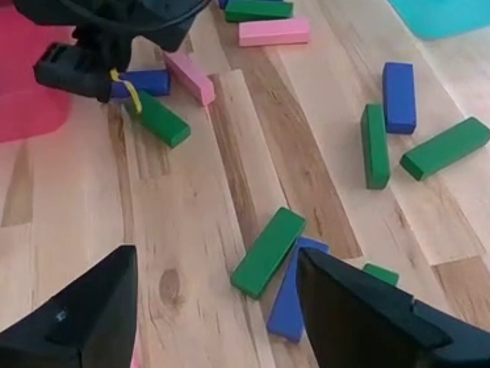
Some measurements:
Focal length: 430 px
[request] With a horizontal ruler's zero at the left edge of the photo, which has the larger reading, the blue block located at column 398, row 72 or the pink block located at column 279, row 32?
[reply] The blue block
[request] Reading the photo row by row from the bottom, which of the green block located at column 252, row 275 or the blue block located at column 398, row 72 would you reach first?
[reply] The green block
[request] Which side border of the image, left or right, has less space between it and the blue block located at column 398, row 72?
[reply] Right
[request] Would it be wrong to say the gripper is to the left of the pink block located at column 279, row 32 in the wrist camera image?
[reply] No
